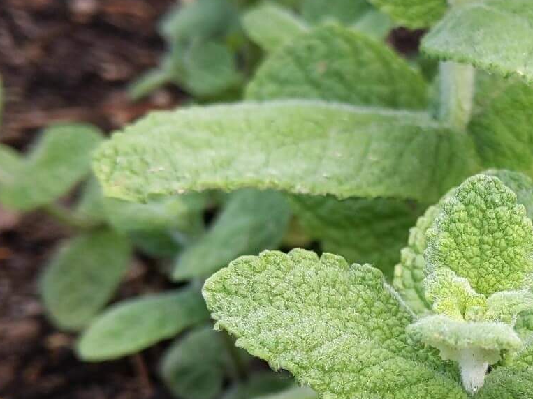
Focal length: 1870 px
Input: What's the z-distance of the green leaf at (283,152) from the camera? No need to be exact. Tell me briefly.
Output: The green leaf at (283,152) lies at roughly 0.28 m from the camera.
Input: Need the green leaf at (283,152)'s length. No need to be exact. Tell me briefly.
Output: In real life, the green leaf at (283,152) is about 0.06 m long.
